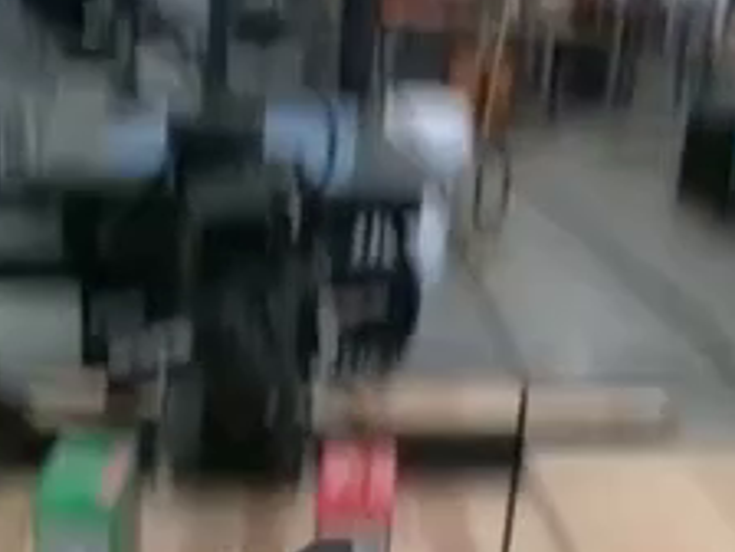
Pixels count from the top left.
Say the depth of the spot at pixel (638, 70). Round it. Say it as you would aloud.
four hundred sixty-one centimetres

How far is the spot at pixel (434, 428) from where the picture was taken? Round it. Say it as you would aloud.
ninety centimetres

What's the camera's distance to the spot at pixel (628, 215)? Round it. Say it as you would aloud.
four hundred forty centimetres

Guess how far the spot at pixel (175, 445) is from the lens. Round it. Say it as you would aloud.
eighty-five centimetres

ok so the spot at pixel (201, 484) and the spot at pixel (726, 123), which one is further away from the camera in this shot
the spot at pixel (726, 123)

